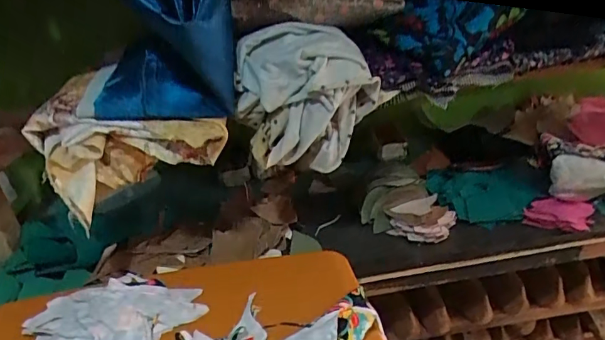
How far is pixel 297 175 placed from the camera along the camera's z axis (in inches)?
38.02

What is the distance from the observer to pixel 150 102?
0.642 m

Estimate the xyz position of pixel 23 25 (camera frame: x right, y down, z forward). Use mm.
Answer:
(-521, -270, 874)

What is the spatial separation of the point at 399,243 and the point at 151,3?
0.495 meters

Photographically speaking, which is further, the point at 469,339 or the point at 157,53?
the point at 469,339

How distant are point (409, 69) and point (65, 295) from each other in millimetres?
539

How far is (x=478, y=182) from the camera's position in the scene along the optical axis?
2.780 ft

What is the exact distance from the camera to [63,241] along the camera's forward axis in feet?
2.656

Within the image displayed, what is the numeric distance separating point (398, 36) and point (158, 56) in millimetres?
341

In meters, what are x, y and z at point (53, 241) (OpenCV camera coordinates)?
(-0.432, 0.124, 0.811)

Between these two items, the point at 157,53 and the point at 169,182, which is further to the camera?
the point at 169,182

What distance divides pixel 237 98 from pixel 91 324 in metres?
0.325

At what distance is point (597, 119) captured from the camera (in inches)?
38.99

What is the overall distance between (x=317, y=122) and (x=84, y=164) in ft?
0.994

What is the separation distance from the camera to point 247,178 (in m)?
1.005

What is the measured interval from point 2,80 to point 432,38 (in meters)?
0.901

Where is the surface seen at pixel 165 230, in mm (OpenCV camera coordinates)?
(-245, 109, 841)

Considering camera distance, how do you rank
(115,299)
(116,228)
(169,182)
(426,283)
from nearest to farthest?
(115,299) < (426,283) < (116,228) < (169,182)

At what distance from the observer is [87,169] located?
60.0 centimetres

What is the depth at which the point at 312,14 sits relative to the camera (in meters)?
0.664

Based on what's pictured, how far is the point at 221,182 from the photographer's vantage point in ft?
3.240

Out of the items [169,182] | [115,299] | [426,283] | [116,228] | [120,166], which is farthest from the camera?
[169,182]

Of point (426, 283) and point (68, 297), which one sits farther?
point (426, 283)
